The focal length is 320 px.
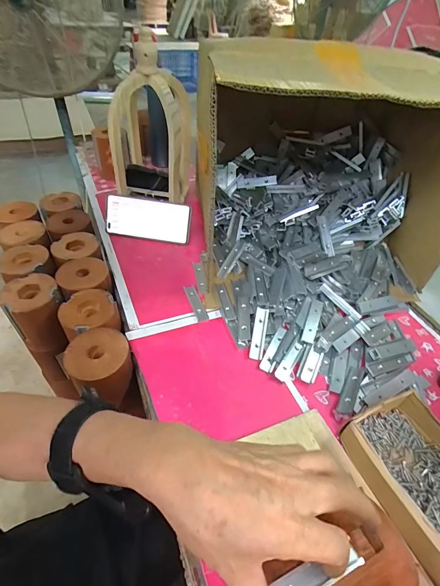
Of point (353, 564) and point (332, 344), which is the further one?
point (332, 344)

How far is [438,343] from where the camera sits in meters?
0.511

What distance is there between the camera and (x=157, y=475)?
7.80 inches

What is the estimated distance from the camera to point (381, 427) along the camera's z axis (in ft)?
1.254

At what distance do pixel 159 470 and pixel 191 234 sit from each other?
504mm

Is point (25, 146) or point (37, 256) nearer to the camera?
point (37, 256)

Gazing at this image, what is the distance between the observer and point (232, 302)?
525mm

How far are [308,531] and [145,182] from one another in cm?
63.6

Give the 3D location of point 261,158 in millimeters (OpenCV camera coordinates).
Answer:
(88, -283, 675)

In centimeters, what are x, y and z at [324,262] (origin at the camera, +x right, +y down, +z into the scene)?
(18.4, -5.5, 56.8)

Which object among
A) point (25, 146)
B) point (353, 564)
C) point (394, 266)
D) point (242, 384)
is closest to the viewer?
point (353, 564)

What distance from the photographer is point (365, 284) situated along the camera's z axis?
0.552 m

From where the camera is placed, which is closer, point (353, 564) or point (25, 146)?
point (353, 564)

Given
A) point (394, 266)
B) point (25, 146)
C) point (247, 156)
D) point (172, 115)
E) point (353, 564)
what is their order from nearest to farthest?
point (353, 564), point (172, 115), point (394, 266), point (247, 156), point (25, 146)

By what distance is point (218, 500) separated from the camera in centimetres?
19.2

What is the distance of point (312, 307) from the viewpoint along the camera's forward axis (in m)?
0.503

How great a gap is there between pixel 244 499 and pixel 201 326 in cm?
31.1

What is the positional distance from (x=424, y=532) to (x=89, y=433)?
305 millimetres

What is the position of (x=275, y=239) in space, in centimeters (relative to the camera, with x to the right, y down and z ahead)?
(11.1, -10.6, 63.8)

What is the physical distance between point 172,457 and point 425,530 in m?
0.253

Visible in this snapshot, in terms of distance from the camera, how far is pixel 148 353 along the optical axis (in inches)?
17.77

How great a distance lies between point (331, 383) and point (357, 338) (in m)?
0.092

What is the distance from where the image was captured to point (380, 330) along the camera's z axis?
49.6cm
